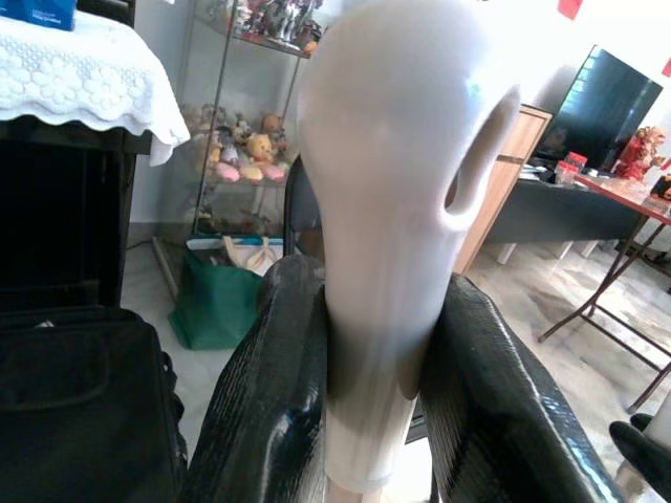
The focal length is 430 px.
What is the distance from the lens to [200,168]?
1.127 m

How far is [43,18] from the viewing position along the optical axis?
24.05 inches

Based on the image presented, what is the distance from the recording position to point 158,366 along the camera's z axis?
828 mm

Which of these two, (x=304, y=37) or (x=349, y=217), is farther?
(x=304, y=37)

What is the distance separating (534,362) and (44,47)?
72.3cm

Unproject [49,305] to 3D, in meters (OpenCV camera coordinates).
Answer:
(-0.633, 0.124, 0.922)

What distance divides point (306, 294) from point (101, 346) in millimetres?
892

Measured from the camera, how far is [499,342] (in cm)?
6.4

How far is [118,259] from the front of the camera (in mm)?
901

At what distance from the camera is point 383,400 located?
8.3 cm

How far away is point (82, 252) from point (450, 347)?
1.082 metres

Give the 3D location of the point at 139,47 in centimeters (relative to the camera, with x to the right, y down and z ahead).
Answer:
(-32.8, -32.8, 69.3)

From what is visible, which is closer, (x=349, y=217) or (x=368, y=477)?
(x=349, y=217)

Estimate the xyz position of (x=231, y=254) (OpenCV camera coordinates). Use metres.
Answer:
(-0.306, 0.015, 1.189)

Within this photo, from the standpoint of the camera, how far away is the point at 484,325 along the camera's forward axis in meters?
0.067

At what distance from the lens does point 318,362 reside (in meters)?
0.064

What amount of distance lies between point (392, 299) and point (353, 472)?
61mm

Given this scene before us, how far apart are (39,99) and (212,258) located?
621mm

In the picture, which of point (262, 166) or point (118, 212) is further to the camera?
point (262, 166)

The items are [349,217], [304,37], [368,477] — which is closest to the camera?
[349,217]

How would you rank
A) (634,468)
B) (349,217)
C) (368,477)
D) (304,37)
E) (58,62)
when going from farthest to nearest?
(304,37), (58,62), (634,468), (368,477), (349,217)

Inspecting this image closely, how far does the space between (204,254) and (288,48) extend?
0.587 metres

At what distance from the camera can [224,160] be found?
1221mm
